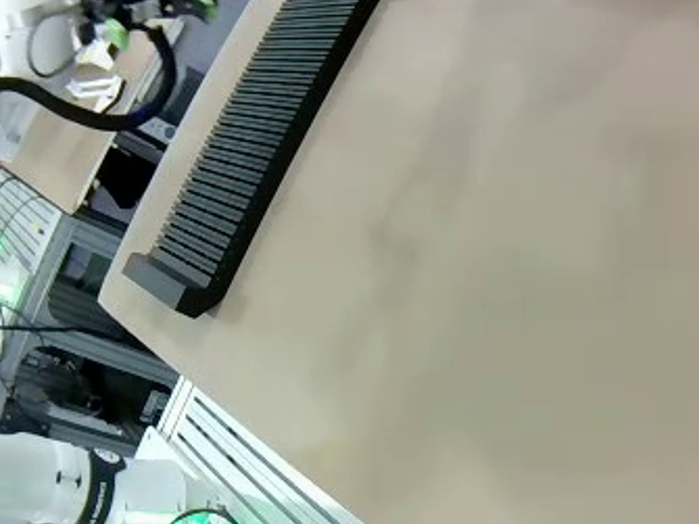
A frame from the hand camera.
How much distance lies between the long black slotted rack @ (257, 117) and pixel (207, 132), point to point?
14.8cm.
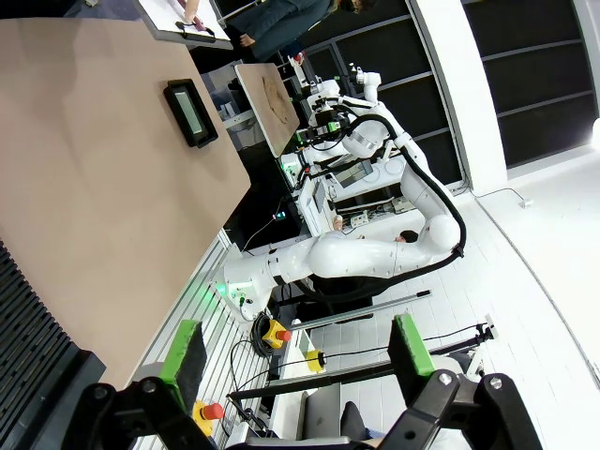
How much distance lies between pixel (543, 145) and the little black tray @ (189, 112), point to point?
555.0cm.
